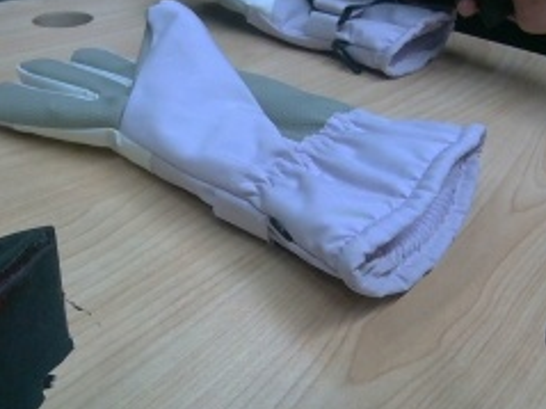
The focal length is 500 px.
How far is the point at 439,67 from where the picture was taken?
37.9 centimetres

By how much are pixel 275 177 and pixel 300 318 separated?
52 millimetres

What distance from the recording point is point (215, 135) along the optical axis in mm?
202

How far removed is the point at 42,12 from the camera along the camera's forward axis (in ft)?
1.45

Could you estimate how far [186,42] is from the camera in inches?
9.49

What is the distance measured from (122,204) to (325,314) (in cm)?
10.3

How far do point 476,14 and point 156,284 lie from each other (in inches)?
11.97

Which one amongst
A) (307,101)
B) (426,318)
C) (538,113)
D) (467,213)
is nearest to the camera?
(426,318)

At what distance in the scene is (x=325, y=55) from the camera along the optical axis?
38.7cm

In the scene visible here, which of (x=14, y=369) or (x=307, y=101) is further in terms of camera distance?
(x=307, y=101)

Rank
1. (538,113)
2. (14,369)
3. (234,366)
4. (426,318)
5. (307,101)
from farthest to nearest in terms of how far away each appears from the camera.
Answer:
(538,113)
(307,101)
(426,318)
(234,366)
(14,369)

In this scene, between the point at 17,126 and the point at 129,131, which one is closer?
the point at 129,131

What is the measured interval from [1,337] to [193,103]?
0.16 metres

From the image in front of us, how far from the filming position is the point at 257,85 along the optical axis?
0.853 feet

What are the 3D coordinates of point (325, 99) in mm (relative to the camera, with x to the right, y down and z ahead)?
(26, -52, 252)

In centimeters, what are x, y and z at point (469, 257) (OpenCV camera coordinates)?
(7.9, 2.1, 20.0)

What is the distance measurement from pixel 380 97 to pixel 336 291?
18.5cm

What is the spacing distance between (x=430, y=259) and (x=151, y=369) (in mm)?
106

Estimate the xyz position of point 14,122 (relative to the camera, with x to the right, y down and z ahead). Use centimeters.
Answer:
(-13.1, -4.2, 25.1)

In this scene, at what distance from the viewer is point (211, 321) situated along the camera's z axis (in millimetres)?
164

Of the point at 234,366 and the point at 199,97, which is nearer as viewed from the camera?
the point at 234,366

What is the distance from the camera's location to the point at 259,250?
0.643ft

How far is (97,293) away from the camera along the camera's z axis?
17.1 cm
